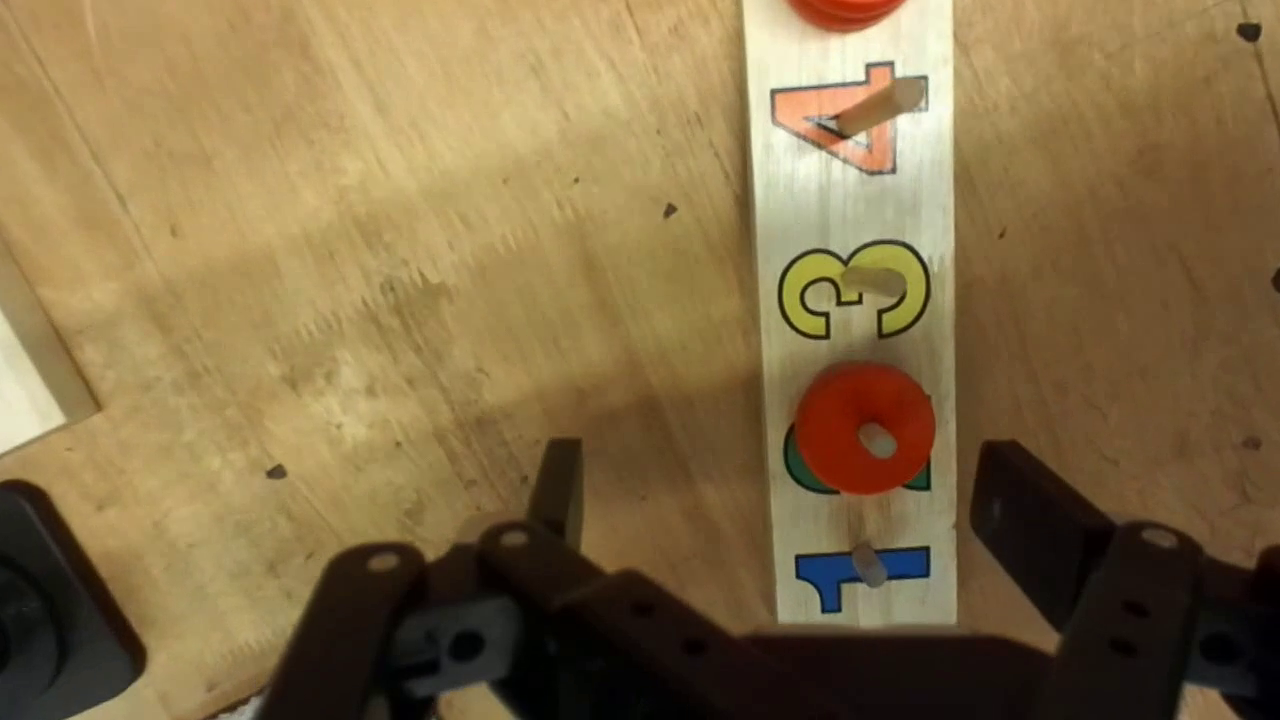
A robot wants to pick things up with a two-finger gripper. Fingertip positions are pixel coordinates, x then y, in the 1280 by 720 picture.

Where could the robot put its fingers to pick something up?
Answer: [[783, 496], [926, 341]]

